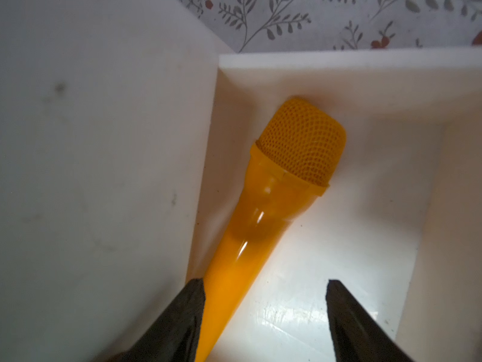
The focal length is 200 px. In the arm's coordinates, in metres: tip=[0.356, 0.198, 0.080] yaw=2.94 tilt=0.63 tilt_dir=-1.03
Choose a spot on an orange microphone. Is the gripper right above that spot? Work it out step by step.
Orange microphone: pixel (275, 194)
Where the gripper would land: (304, 248)
Offset right in the picture ≈ -0.001 m
Offset up in the picture ≈ 0.043 m
Picture right, in the arm's axes = (cos(yaw), sin(yaw)) = (cos(2.94), sin(2.94)) = (-0.980, 0.200)
Picture up, in the arm's axes = (-sin(yaw), cos(yaw)) = (-0.200, -0.980)
Move = offset right × picture right + offset up × picture up = -0.001 × (-0.980, 0.200) + 0.043 × (-0.200, -0.980) = (-0.008, -0.042) m
Goal = tip + move = (0.356, 0.198) + (-0.008, -0.042) = (0.348, 0.156) m
Length of the move = √((-0.008)² + (-0.042)²) = 0.043 m
Lined up (within 0.02 m)? 0.043 ≥ 0.02, so no
